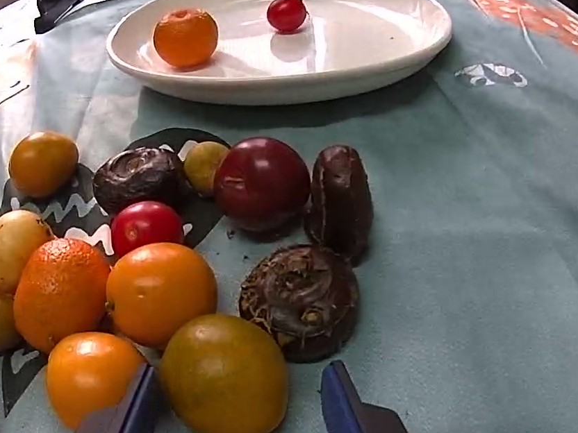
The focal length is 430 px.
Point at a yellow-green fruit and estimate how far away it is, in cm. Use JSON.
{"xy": [222, 370], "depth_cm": 11.8}
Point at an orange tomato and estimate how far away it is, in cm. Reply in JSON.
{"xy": [161, 286], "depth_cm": 14.0}
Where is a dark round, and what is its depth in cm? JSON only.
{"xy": [300, 292], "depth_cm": 14.3}
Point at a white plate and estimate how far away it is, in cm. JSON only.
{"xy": [369, 32], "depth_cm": 29.2}
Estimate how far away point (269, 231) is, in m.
0.186
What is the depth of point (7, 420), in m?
0.144
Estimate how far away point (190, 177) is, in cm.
19.7
